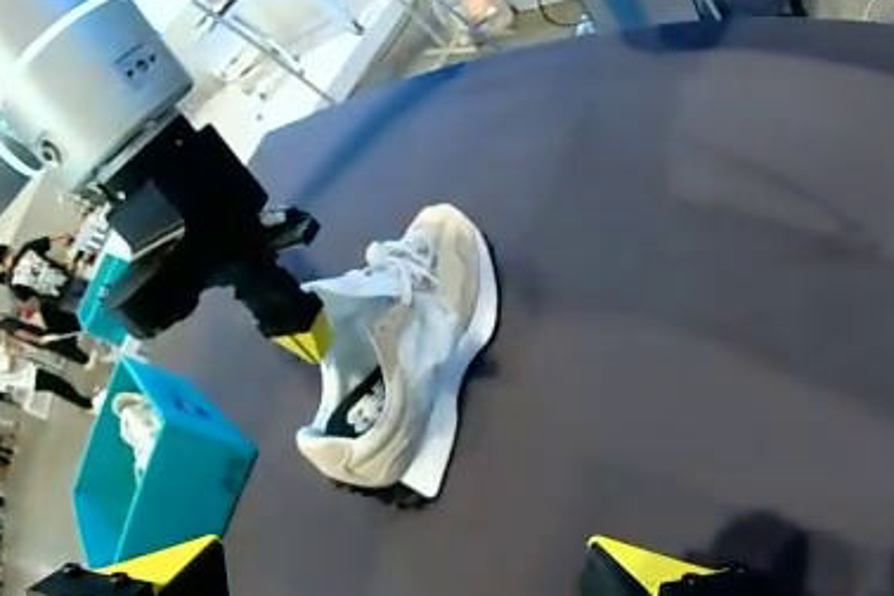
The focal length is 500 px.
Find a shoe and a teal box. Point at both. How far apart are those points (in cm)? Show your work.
Shoe: pixel (415, 315), depth: about 39.9 cm
Teal box: pixel (93, 327), depth: about 146.8 cm
Difference in the image plane: about 107.8 cm
Depth difference = 146.8 - 39.9 = 106.9 cm
Total distance = sqrt(difference in the image plane^2 + depth difference^2) = sqrt(107.8^2 + 106.9^2) = 151.8 cm
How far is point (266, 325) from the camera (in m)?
0.326
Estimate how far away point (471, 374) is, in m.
0.448
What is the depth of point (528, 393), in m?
0.402
